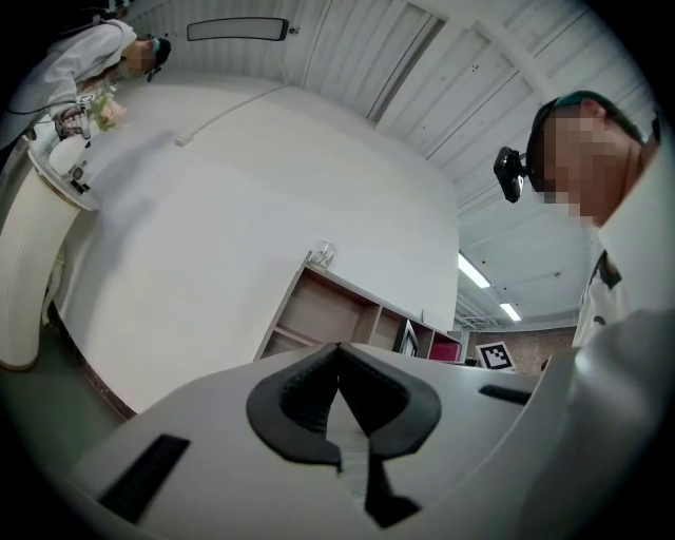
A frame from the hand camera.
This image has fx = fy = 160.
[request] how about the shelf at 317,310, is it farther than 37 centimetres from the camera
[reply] yes
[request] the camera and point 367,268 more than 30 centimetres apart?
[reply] yes
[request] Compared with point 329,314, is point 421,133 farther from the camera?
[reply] yes
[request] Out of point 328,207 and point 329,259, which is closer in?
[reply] point 329,259
